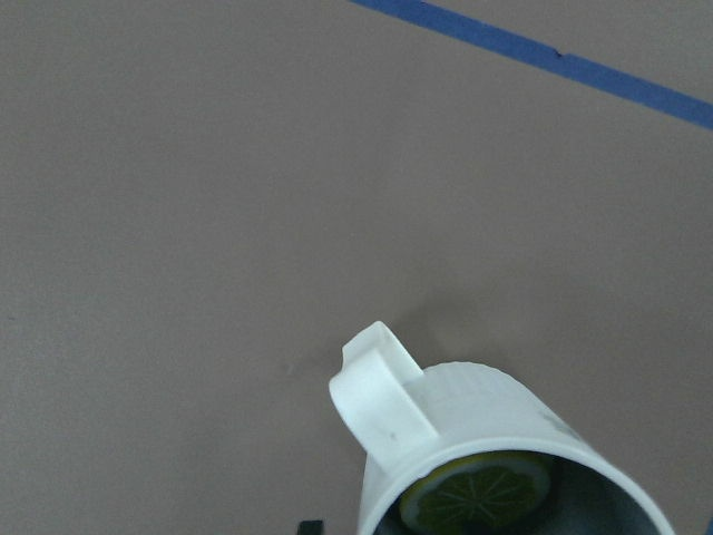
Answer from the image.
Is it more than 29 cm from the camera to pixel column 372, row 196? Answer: no
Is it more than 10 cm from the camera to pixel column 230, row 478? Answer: yes
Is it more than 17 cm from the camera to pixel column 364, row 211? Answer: yes
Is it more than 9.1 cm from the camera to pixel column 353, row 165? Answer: yes
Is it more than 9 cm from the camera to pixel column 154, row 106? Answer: yes
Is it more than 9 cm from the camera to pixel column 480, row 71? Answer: yes
